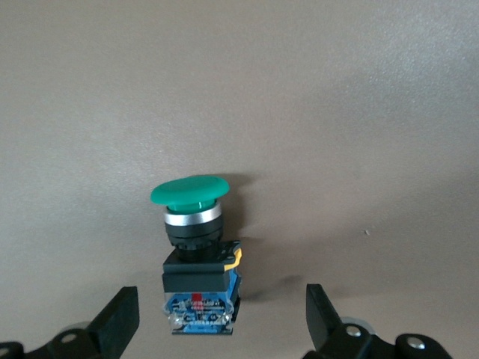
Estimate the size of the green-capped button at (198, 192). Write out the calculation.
Actual size ≈ 3.8 cm
Endpoints: (153, 202), (228, 187)
Size in the image = √((228 − 153)² + (202 − 187)²) = 76 px
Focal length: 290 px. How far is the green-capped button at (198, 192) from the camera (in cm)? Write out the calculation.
Depth = focal length × actual size / size in the image = 290 × 3.8 / 76 = 14.5 cm
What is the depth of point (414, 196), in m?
0.15
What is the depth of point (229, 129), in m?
0.16
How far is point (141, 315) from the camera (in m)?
0.18
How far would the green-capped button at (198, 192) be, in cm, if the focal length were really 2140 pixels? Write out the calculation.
Depth = focal length × actual size / size in the image = 2140 × 3.8 / 76 = 107.0 cm
